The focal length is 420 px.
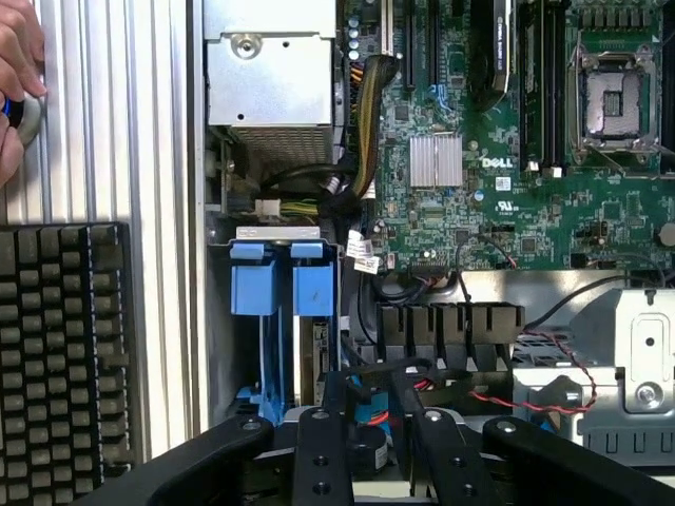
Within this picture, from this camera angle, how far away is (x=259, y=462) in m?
0.095

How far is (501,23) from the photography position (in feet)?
0.937

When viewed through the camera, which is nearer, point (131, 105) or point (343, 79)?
point (343, 79)

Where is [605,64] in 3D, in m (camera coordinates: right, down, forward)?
(0.232, -0.167, 0.354)

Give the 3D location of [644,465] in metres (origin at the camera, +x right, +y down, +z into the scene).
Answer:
(0.212, 0.143, 0.283)

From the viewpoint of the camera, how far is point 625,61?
35.5 centimetres

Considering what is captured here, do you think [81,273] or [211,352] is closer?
[211,352]

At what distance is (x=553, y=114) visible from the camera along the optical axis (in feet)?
1.143

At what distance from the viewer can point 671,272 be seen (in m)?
0.363

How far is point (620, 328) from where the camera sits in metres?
0.281

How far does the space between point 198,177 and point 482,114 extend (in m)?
0.260

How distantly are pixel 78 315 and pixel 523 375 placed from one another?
0.355 m

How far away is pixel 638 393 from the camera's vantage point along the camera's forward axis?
11.13 inches

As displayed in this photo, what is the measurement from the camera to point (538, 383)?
0.284 metres

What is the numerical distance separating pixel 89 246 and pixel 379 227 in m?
0.248

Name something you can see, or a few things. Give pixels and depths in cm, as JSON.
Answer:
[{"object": "keyboard", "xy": [64, 357], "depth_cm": 34.7}, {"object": "disk", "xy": [251, 290], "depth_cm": 22.2}]

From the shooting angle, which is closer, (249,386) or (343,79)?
(249,386)

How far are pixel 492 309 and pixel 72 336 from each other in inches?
13.35
